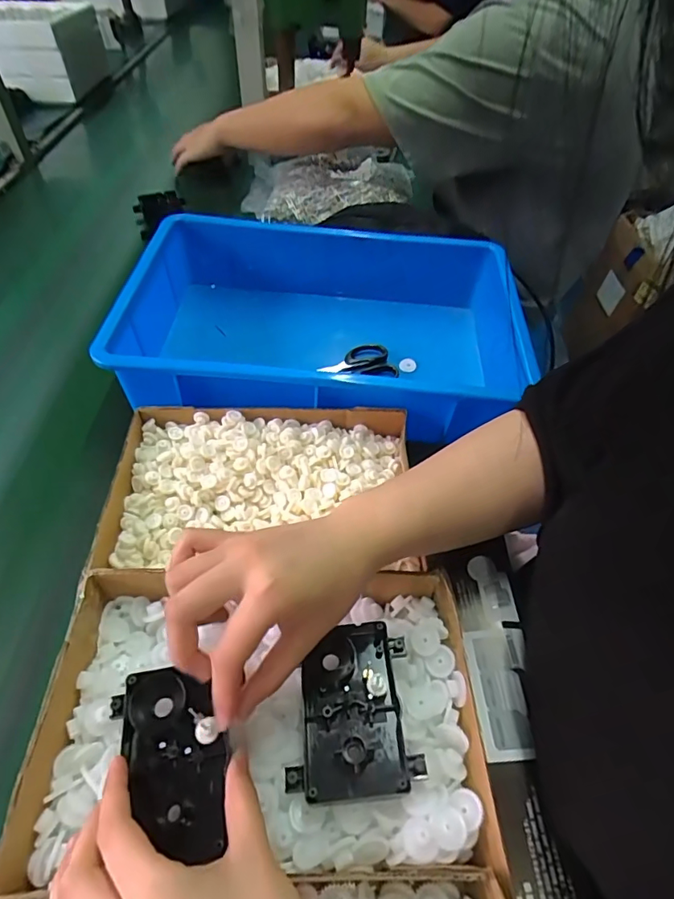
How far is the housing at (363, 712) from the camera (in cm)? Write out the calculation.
Opposite edges: (353, 624), (353, 800)
Physical span ≈ 11.2 cm
Span in pixels = 800 − 624 = 176 px
Focal length ≈ 500 px
Distance from the camera = focal length × physical span ÷ span in pixels = 500 × 11.2 ÷ 176 = 31.8 cm
